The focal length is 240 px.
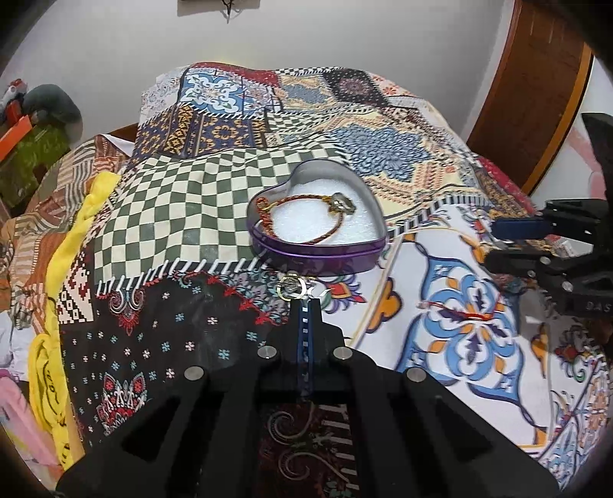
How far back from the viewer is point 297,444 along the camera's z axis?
0.089 meters

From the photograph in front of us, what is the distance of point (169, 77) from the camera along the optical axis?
34.8 centimetres

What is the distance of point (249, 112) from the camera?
36.6 cm

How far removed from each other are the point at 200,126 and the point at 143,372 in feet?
1.127

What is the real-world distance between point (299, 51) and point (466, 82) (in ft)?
4.604

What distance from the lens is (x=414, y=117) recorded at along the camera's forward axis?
522 millimetres

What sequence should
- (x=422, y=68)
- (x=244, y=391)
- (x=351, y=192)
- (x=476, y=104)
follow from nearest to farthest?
(x=244, y=391) → (x=351, y=192) → (x=422, y=68) → (x=476, y=104)

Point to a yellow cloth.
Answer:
(77, 238)

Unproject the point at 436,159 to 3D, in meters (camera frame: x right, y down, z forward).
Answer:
(0.155, -0.105, 0.237)

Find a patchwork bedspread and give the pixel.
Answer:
(184, 207)

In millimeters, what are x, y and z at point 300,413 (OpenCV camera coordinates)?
(-4, 89, 103)

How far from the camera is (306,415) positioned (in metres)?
0.103

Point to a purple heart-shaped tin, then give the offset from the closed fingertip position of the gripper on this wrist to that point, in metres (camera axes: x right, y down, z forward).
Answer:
[318, 257], offset (0.007, -0.028, 0.023)

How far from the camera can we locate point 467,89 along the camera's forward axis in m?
1.295

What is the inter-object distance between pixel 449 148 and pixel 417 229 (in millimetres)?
238

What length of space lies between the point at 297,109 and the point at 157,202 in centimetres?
37.7

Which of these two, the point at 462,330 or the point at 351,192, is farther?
the point at 351,192

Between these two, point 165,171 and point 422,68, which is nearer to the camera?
point 165,171

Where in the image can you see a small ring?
(292, 288)

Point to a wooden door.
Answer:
[536,96]

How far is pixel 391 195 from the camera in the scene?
0.222 metres

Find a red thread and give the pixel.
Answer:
(476, 316)

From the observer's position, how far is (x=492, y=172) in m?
0.291
